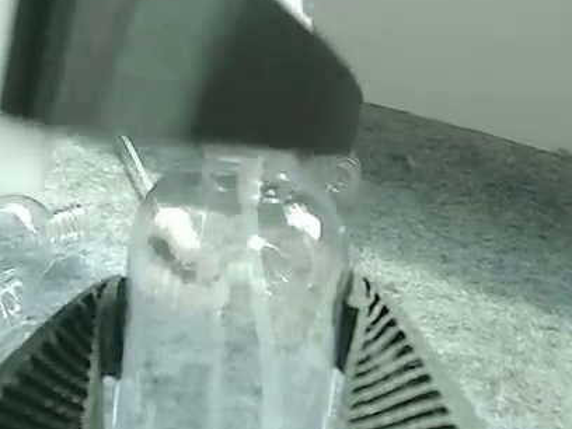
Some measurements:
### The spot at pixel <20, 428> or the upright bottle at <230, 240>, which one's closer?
the spot at pixel <20, 428>

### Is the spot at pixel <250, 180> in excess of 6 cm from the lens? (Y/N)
Y

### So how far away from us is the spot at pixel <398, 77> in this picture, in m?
~0.461 m

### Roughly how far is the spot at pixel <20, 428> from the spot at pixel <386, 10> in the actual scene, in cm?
~40.7 cm

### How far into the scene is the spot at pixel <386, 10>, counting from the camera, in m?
~0.439 m

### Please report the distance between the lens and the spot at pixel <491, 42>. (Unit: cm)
~42.4 cm

